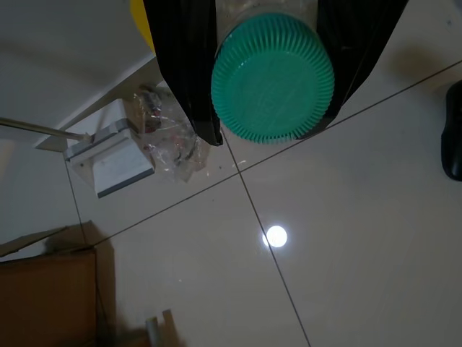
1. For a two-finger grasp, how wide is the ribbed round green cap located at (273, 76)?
About 2.8 cm
